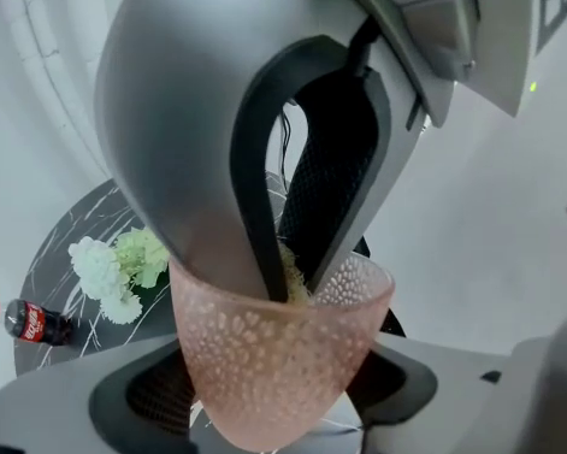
How much further from the camera does the spot at (415, 208) appear to be than the spot at (165, 300)?
~26.8 cm
How much further from the camera does the spot at (419, 236) appear to be than the spot at (188, 371)?
~42.8 cm
How much further from the camera does the spot at (107, 343) appear to be than the spot at (303, 292)?
~10.0 cm
Estimate how far from the lens the spot at (267, 227) is.
~5.5 cm
Length of the straight line joining the spot at (415, 208) and the spot at (107, 343)?
~79.1 cm
Distance, the spot at (303, 292) to the spot at (165, 300)?
~26.5 cm
